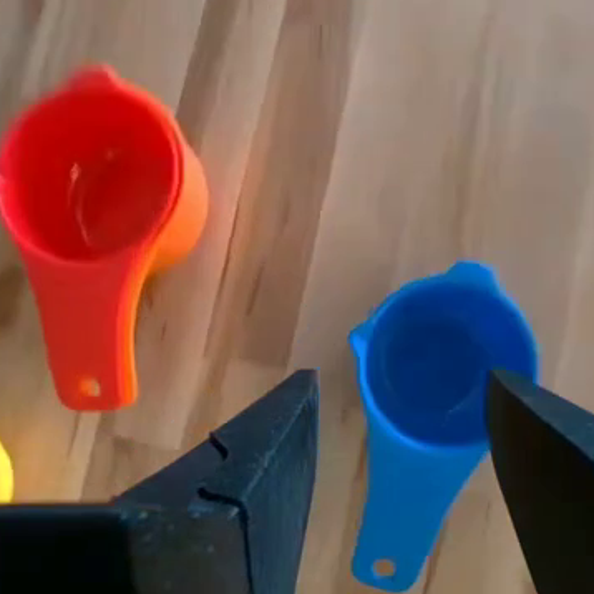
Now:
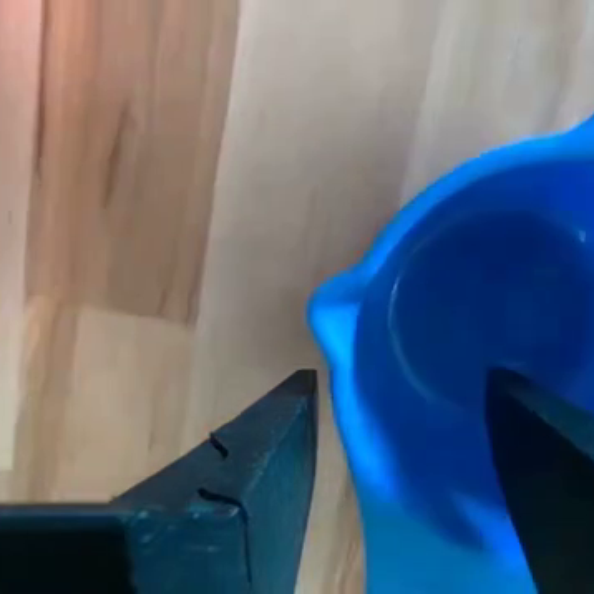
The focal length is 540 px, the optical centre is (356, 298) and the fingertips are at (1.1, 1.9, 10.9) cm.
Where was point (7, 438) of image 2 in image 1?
[180, 432]
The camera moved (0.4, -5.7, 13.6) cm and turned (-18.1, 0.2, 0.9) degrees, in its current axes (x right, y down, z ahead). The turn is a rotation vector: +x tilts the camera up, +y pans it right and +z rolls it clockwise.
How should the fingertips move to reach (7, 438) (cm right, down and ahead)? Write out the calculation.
In image 1: (180, 432)
Lens distortion: small
Without the rotation = (180, 432) rotated by (18.1, -0.2, -0.9) degrees = (184, 261)
Shift in x = 184 - 7 = 177 px
Pixels from centre = 184 - 356 = -172 px
Depth = (focal length * move right - pixels from centre * move ahead) / shift = (540 * 0.4 - (-172) * 13.6) / 177 = (216 - (-2339.2)) / 177 = 2555.2 / 177 = 14.4 cm
Right of the camera = (x - centre x) * depth / focal length = (7 - 356) * 14.4 / 540 = -9.3 cm
Down from the camera = (y - centre y) * depth / focal length = (438 - 298) * 14.4 / 540 = 3.7 cm
From the fingertips = (right, down, depth) - fingertips = (-9.3, 3.7, 14.4) - (1.1, 1.9, 10.9) = (-10.4, 1.8, 3.5) cm
Between the fingers? no
